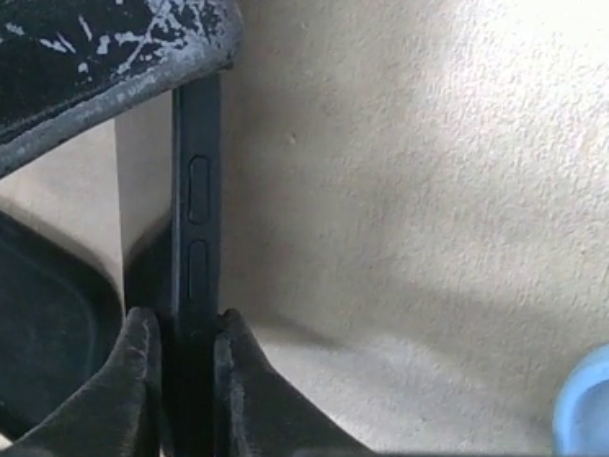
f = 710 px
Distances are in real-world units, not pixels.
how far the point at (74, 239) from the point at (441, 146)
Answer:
4.5 in
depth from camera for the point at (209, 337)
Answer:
4.8 in
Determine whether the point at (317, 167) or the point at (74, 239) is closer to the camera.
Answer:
the point at (317, 167)
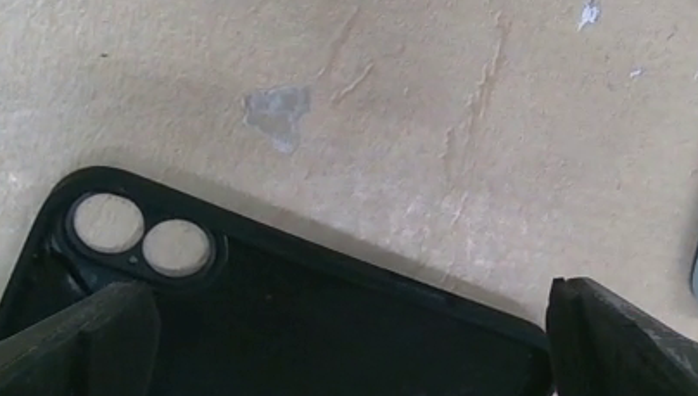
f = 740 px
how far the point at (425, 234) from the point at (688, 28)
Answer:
3.6 in
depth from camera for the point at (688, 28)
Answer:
7.7 in
